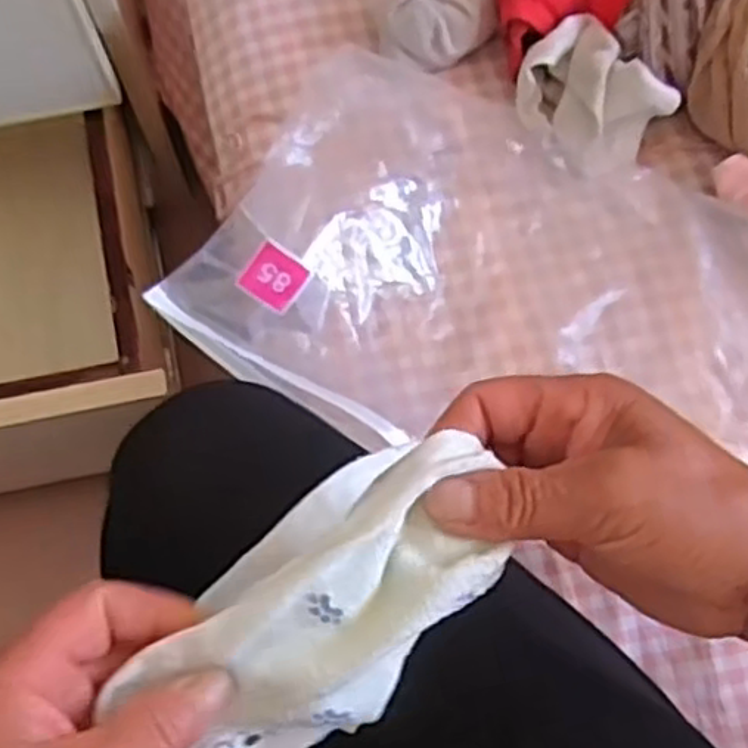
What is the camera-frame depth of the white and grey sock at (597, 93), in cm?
55.2
